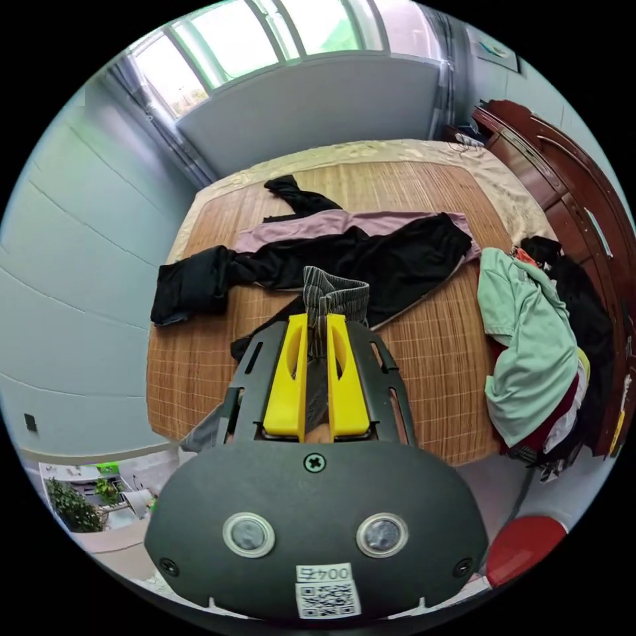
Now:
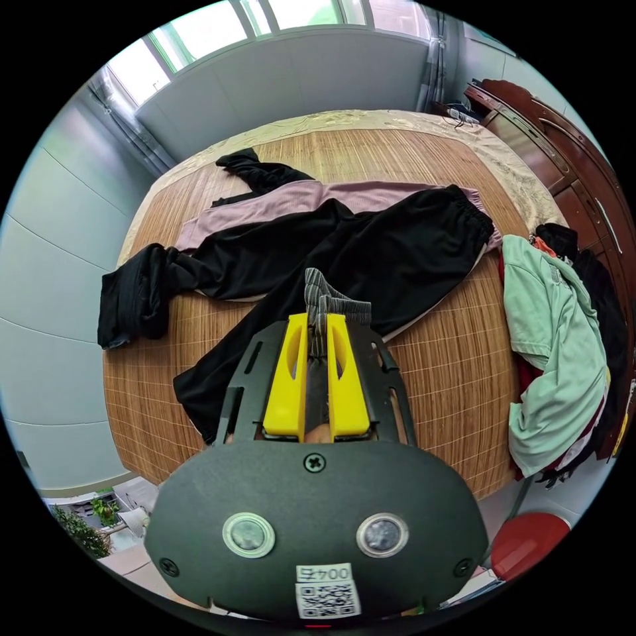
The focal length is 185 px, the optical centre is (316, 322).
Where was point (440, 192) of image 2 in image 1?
[431, 219]
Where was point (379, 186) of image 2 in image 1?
[389, 215]
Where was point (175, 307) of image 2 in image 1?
[234, 293]
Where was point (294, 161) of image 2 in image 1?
[326, 191]
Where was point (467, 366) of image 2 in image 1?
[446, 342]
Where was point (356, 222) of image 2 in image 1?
[369, 242]
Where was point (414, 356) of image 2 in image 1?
[405, 332]
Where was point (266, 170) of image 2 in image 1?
[306, 198]
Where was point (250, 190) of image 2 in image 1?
[293, 212]
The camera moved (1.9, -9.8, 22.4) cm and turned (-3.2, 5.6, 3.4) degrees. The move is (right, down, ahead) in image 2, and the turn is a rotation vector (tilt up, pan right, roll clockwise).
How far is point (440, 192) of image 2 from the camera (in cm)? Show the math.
In image 1: (431, 219)
Lens distortion: too large to triangulate
Depth by eye ≈ 37.7 cm
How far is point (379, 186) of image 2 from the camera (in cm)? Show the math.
In image 1: (389, 215)
Lens distortion: too large to triangulate
Depth by eye ≈ 47.3 cm
